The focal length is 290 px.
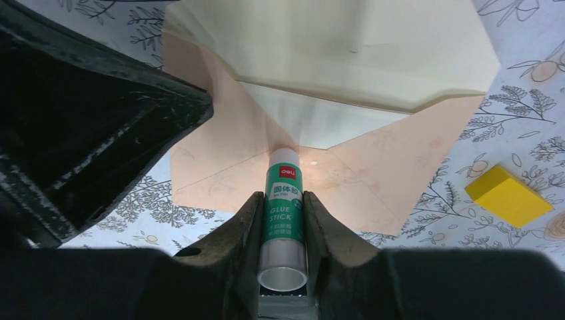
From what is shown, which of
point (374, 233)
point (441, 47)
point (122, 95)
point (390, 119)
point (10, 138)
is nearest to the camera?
point (10, 138)

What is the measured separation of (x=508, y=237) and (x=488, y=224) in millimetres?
27

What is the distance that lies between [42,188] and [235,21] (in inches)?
3.77

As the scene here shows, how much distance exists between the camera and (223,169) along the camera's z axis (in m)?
0.174

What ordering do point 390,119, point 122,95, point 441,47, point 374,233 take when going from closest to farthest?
point 122,95, point 441,47, point 390,119, point 374,233

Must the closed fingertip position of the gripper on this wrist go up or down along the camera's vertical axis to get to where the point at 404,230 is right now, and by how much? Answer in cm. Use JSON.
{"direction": "down", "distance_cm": 3.2}

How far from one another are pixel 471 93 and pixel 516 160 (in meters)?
0.064

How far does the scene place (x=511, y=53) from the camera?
0.445 feet

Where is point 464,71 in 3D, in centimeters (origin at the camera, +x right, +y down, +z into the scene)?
(8.9, -4.6, 14.1)

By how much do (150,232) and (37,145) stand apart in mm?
143

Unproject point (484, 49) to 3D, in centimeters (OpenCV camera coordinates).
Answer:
(9.4, -5.4, 13.4)

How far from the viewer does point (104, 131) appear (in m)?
0.099

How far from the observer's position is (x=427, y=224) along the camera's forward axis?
8.31 inches

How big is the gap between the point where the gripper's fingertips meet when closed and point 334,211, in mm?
64

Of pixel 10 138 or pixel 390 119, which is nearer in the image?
pixel 10 138

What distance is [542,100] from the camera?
0.496 feet

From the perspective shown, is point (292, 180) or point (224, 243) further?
point (292, 180)

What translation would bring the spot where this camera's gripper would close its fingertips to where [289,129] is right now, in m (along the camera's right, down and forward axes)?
(0.003, -0.037, 0.009)

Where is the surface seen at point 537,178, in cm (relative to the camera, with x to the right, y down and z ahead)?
(16.3, 1.0, 18.4)

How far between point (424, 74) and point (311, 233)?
0.100 meters

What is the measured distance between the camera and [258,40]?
0.132m

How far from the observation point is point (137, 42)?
0.132 meters

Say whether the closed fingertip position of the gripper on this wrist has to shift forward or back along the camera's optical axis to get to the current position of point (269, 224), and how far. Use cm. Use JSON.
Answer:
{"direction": "back", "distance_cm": 2.7}

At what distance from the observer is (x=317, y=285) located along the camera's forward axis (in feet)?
0.275

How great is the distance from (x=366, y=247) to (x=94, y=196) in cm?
9.5

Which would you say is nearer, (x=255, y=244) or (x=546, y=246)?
(x=255, y=244)

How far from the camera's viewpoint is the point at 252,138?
6.36 inches
